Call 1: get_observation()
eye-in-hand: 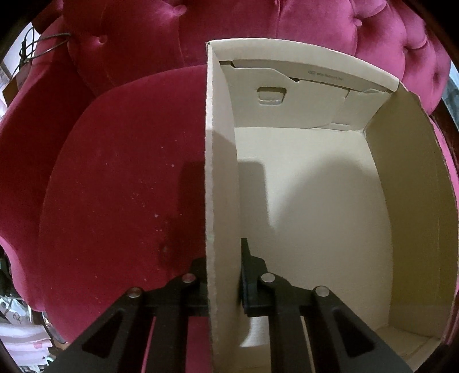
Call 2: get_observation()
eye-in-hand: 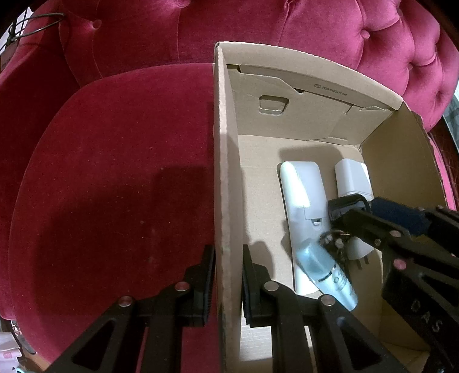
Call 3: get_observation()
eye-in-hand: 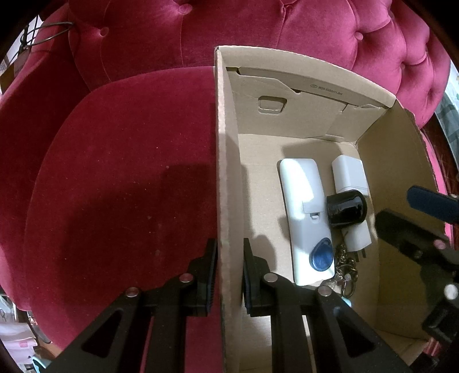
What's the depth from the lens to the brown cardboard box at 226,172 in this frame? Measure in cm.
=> 7.0
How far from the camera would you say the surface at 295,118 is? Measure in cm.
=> 17.7
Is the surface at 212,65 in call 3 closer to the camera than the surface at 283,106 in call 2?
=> No
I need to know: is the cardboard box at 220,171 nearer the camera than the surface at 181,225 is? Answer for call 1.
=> Yes
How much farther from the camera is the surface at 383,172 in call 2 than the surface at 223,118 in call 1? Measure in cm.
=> 8.6
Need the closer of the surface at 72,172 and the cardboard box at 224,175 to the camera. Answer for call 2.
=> cardboard box at 224,175
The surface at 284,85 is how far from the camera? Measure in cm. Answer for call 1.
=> 13.9
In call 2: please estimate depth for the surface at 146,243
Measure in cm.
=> 16.1
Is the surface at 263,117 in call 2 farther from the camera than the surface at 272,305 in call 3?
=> Yes
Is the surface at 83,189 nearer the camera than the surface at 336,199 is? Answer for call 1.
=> No
